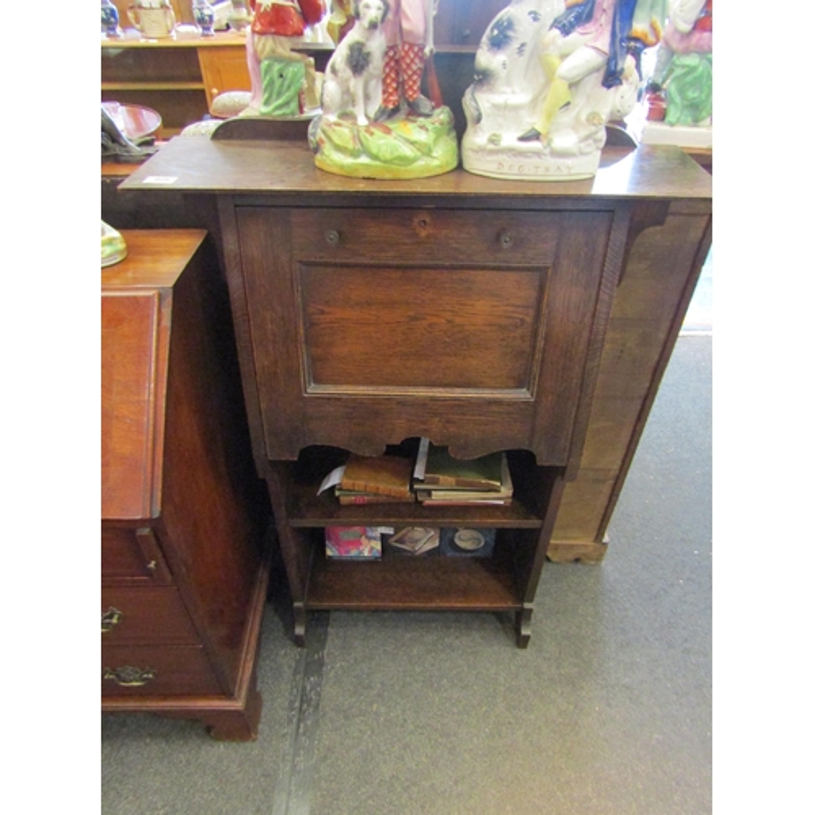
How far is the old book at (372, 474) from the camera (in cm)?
115.4
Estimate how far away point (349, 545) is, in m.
1.343
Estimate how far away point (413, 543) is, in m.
1.374
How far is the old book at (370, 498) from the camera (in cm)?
114.3
